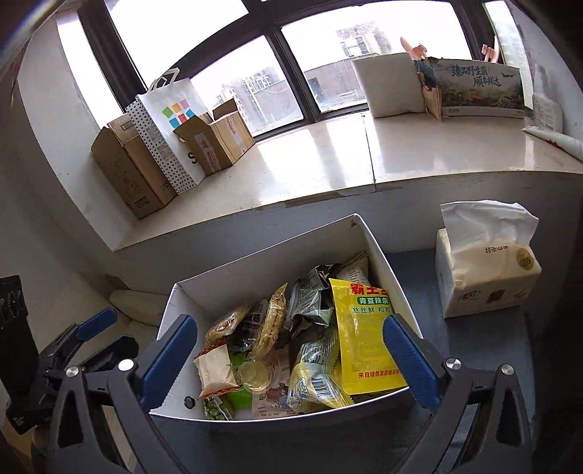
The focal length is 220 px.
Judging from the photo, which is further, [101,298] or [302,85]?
[101,298]

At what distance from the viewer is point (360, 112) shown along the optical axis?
1.976 ft

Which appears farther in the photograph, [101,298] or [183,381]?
[101,298]

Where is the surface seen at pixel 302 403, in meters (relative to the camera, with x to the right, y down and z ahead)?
(0.015, 0.146, 0.181)

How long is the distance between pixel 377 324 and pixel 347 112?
0.730 metres

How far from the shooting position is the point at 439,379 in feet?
0.184

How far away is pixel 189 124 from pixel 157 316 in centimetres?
70.1

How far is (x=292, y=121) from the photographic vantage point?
761 millimetres

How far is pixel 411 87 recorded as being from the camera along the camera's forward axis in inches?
15.54

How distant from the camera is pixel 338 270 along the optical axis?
28.4cm

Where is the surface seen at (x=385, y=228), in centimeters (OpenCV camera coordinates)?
(15.1, -3.7, 32.0)

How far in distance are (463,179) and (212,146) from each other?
26.42 inches

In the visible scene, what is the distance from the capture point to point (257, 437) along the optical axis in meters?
0.214

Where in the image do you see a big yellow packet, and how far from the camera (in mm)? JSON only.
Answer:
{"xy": [364, 335], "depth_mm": 185}

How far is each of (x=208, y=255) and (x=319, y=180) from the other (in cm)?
30.5

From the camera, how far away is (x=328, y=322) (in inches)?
8.54

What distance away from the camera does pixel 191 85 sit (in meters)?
0.657

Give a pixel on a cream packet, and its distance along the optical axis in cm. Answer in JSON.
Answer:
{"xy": [215, 371], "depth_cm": 24.5}

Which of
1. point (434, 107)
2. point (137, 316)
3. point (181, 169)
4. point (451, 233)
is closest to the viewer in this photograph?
point (451, 233)

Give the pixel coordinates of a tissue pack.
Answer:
(484, 274)
